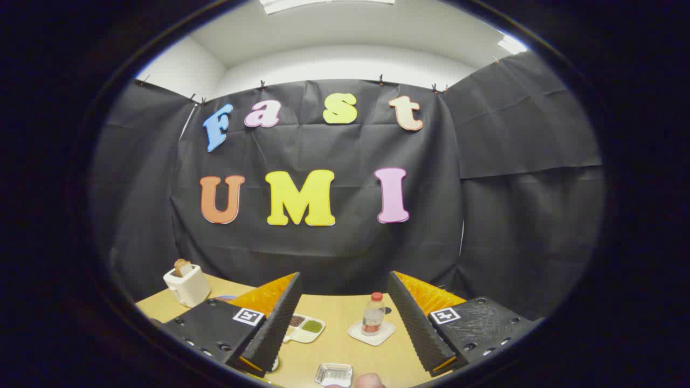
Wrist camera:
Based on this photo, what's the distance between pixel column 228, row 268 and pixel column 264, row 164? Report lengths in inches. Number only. 27.7
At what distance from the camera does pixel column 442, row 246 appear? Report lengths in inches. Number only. 32.4
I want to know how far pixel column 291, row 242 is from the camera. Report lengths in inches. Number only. 30.6
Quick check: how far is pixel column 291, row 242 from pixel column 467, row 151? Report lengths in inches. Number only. 43.9
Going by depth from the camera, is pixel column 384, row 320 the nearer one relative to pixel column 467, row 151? yep
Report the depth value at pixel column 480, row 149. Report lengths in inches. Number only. 28.3
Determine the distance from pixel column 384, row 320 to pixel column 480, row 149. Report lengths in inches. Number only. 40.7
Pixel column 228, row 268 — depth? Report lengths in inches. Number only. 28.1
